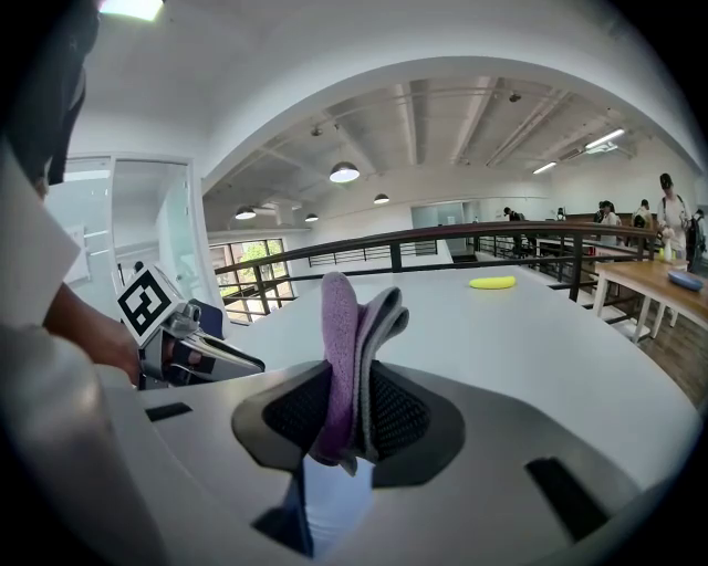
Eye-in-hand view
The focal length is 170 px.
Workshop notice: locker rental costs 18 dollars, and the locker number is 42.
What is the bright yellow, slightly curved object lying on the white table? It looks like a banana, possibly a toy one.
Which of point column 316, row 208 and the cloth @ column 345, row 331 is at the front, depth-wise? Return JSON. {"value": "cloth @ column 345, row 331"}
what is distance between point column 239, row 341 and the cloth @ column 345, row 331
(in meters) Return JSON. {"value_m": 0.46}
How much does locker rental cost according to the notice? Locker rental costs 18 dollars.
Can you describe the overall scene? A wide fisheye view shows a gripper holding folded fabric at a white table, with a second hand-held device carrying a black-and-white square marker on the left. Behind a dark railing is a bright, white-walled room with hanging lamps and exposed ceiling beams. Several people stand near tables on the right.
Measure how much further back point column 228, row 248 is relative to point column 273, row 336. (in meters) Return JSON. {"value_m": 4.61}
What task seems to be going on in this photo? A gripper is holding a folded piece of fabric above a white table, apparently to move or fold it.
